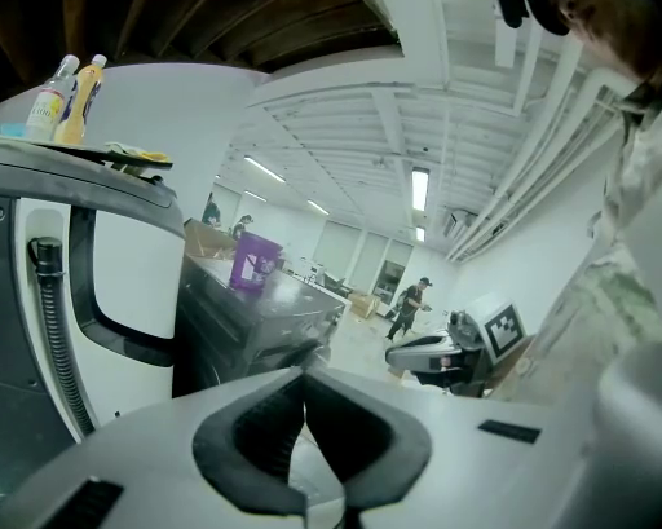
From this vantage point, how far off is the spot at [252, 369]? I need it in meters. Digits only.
0.47
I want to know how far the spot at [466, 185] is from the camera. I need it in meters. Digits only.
2.61
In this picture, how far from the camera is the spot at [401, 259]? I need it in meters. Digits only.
4.94
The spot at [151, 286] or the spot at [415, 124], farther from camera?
spot at [415, 124]
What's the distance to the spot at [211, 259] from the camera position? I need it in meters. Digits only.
0.76
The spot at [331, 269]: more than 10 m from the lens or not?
Nope.
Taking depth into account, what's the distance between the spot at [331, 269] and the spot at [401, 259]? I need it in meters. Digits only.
1.82
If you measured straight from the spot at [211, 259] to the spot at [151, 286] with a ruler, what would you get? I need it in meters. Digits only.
0.50
